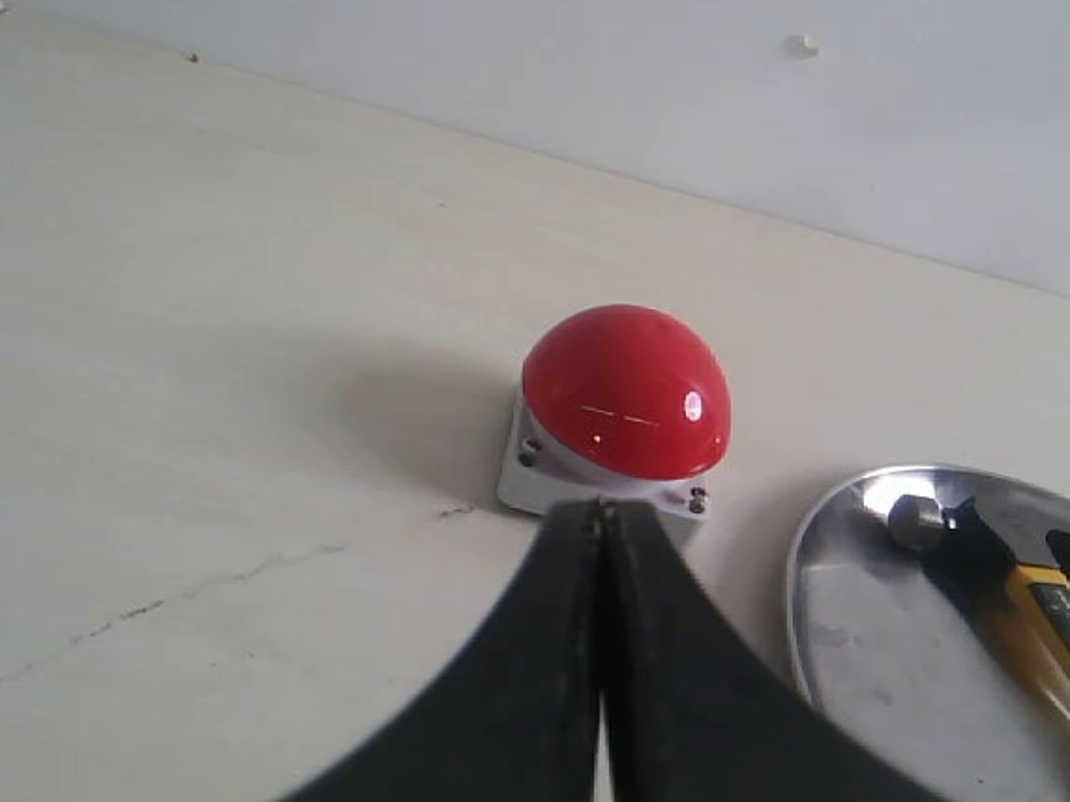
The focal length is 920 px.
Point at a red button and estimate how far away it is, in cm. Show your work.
Location: (626, 394)
Opposite edges: (518, 395), (730, 442)
Size in pixels = sqrt((730 - 518)^2 + (442 - 395)^2) = 217 px
True size ≈ 8.7 cm
Depth = focal length * true size / size in pixels = 920 * 8.7 / 217 = 36.9 cm
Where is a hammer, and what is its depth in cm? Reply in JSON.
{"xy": [1050, 623], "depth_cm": 37.0}
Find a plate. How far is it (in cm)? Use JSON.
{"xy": [881, 638], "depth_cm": 37.3}
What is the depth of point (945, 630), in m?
0.389
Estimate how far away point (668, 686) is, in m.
0.075
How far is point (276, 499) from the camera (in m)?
0.351
